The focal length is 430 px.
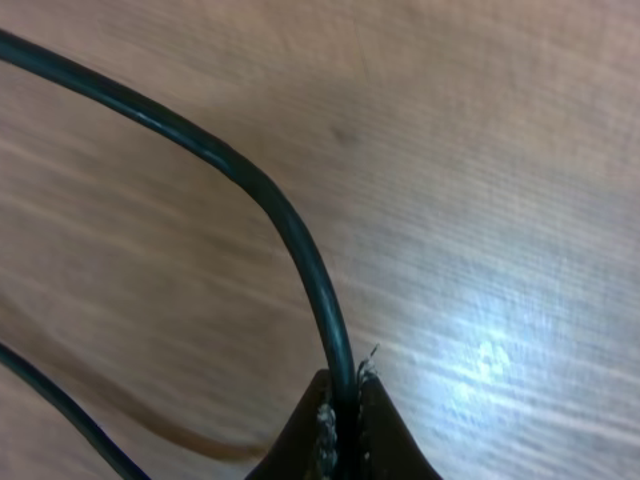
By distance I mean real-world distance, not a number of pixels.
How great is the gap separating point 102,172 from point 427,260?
12.3 cm

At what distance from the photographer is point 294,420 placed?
0.235 feet

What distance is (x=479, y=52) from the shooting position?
16.6 centimetres

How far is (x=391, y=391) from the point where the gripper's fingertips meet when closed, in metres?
0.063

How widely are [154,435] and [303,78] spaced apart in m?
0.139

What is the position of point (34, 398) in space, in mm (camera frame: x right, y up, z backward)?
(-97, -54, -155)

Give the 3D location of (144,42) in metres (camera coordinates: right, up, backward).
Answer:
(-0.066, 0.076, -0.170)

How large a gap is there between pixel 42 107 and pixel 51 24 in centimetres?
3.3

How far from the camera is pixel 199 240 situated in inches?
6.30

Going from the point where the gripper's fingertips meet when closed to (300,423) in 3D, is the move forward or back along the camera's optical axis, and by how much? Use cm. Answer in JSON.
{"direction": "back", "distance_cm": 2.5}

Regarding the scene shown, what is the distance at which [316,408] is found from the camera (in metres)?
0.074

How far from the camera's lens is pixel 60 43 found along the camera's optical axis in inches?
6.73

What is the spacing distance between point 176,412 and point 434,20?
17.5cm

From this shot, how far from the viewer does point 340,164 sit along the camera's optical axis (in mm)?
162

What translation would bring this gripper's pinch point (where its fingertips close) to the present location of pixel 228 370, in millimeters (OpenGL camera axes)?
(-38, -11, -59)

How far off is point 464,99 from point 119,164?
132mm

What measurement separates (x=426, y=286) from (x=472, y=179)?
1.75 inches

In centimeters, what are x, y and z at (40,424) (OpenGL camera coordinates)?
(-9.5, -6.3, -15.4)

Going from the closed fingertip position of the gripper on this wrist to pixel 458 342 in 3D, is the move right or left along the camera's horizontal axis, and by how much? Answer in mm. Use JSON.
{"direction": "right", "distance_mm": 43}

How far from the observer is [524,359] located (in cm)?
15.1

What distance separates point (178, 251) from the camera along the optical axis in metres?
0.160

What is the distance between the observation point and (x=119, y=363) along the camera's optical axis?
0.511ft
